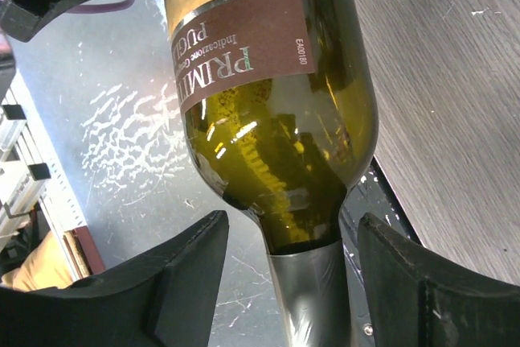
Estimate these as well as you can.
Quick check: is the gripper on the right side of the label @ (240,40)? yes
Is the bottle @ (274,84) farther from the gripper's fingertips than 1 inch, taking the shortest straight path? yes
